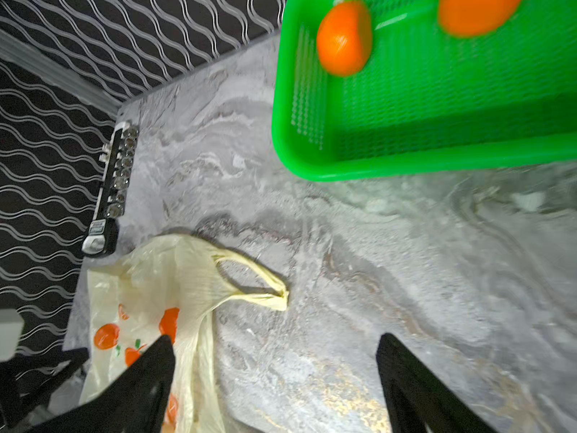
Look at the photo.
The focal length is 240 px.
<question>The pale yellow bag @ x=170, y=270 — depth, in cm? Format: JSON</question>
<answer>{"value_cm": 39.1}</answer>
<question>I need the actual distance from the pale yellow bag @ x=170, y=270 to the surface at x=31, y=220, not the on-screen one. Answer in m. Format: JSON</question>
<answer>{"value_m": 0.454}</answer>
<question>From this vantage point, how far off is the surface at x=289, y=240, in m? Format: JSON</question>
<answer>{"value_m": 0.335}</answer>
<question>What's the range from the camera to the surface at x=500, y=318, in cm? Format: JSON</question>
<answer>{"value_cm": 22.5}</answer>
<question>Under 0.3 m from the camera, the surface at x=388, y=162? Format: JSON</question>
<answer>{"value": true}</answer>
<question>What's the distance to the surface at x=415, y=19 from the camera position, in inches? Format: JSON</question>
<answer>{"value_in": 12.3}</answer>
